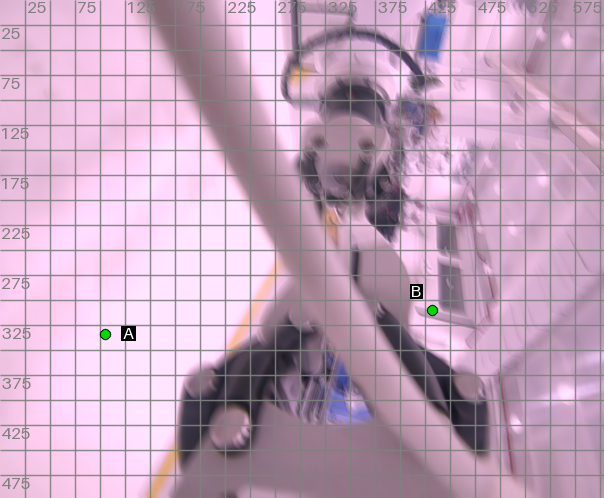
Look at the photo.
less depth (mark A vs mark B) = mark A
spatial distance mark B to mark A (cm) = 671.7
